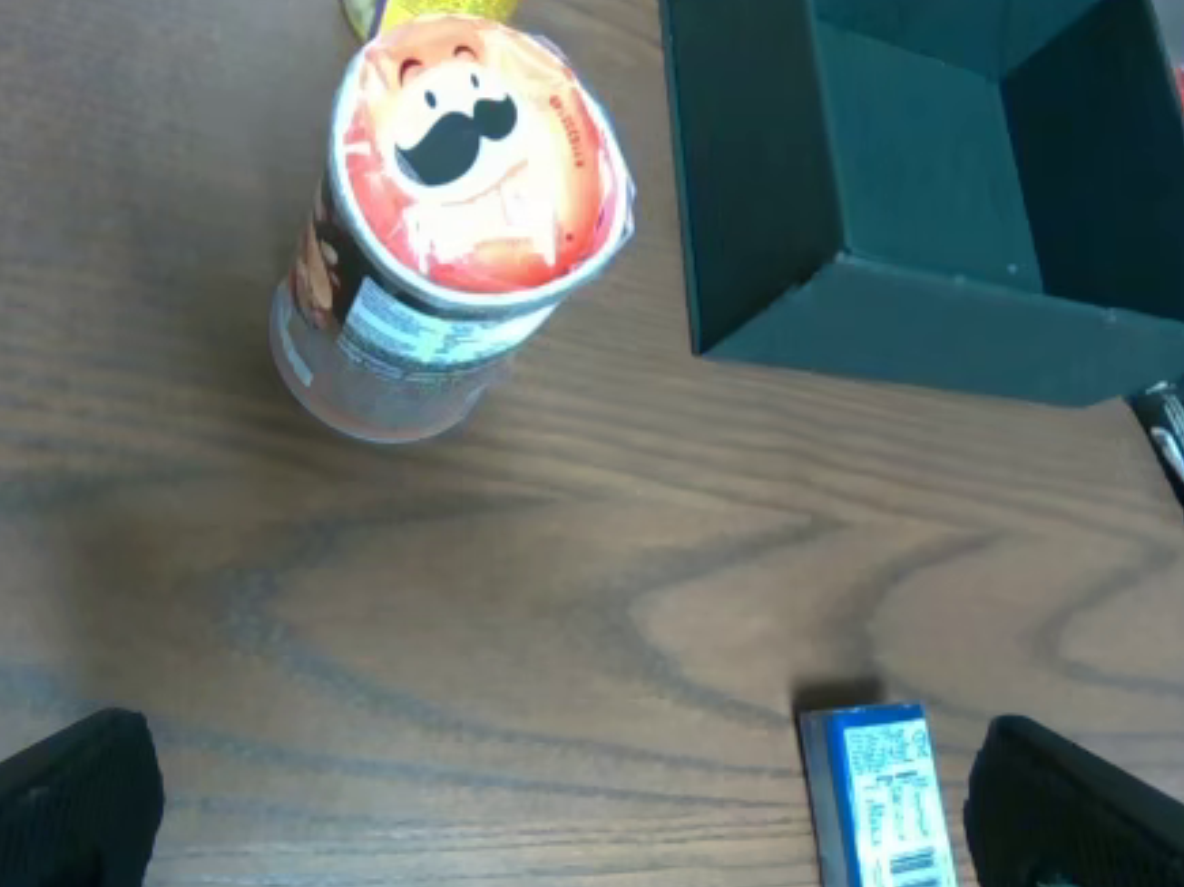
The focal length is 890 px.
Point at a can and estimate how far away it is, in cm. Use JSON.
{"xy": [474, 202], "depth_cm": 19.8}
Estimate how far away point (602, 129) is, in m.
0.20
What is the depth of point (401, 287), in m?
0.18
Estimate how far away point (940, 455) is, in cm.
35.8
